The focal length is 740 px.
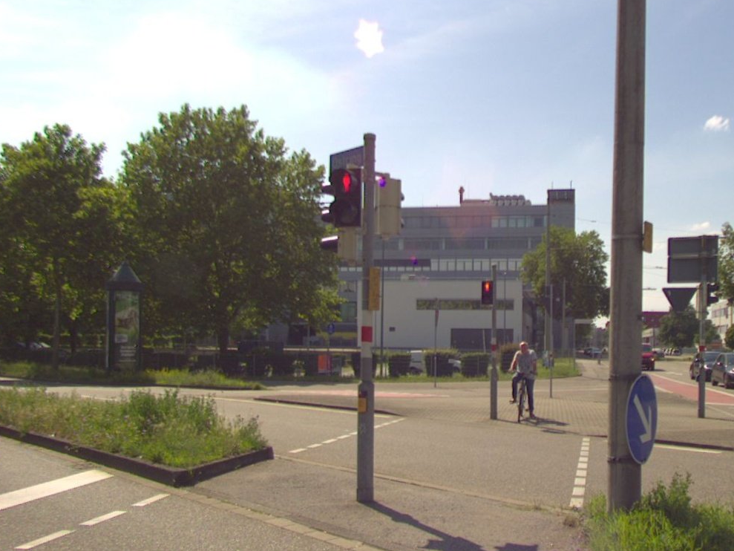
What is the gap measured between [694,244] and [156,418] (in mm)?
13413

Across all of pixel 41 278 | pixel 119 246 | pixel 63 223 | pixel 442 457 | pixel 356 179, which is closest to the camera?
pixel 356 179

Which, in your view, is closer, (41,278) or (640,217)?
(640,217)

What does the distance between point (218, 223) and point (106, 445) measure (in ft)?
109

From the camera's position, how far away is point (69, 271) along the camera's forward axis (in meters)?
38.8

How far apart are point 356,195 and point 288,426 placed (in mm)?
8979

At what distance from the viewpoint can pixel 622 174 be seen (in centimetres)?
489

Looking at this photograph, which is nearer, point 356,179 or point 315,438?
point 356,179

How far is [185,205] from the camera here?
146 feet

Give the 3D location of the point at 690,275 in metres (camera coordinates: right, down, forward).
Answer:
(7.95, -0.01, 17.55)

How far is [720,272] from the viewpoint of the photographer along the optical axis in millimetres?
17216

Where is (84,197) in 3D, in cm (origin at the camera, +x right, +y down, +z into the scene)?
(-1425, -380, 3994)

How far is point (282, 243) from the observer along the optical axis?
48402 mm

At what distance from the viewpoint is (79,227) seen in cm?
3991

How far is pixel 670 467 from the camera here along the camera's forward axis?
31.2ft

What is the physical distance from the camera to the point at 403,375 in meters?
40.0

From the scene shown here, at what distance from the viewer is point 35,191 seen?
40614 mm

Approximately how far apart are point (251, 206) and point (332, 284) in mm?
7161

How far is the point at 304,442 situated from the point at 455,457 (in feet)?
9.90

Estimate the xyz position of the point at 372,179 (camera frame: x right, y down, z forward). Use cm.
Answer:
(7, -88, 714)

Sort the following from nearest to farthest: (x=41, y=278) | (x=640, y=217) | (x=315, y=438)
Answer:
(x=640, y=217)
(x=315, y=438)
(x=41, y=278)

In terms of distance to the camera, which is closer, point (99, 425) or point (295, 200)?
point (99, 425)

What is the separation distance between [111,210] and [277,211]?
35.5 feet
